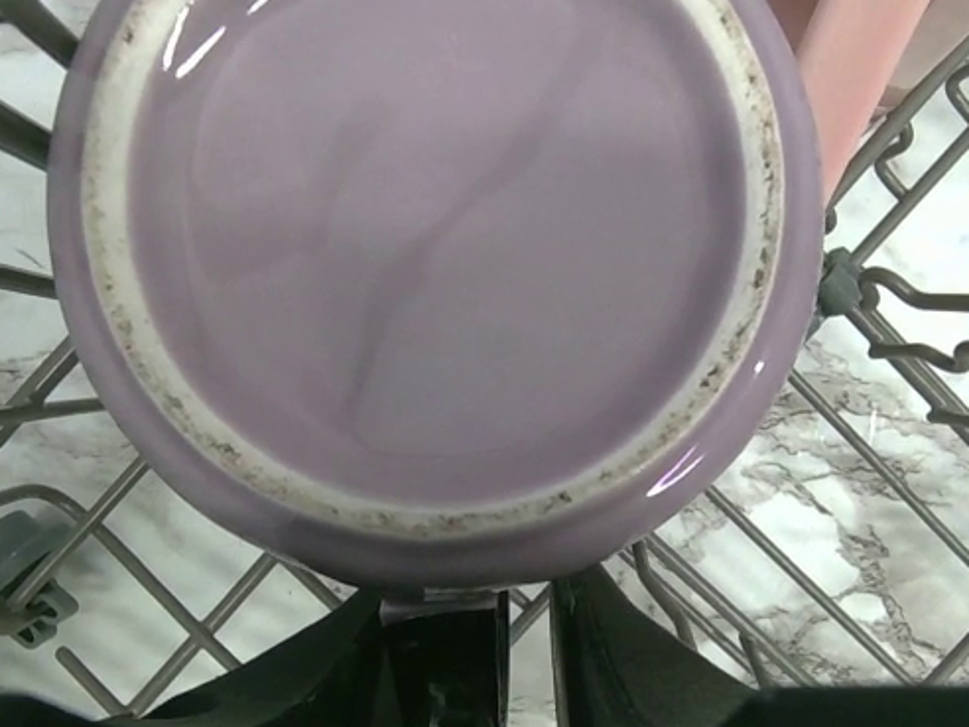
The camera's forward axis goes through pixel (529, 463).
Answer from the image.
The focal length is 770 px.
Query: From the spot where the gripper fingertips meet, where is the mauve mug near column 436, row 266? I want three numbers in cm, along the camera axes x right, y down, z forward.
Result: [-0.3, -4.0, -6.4]
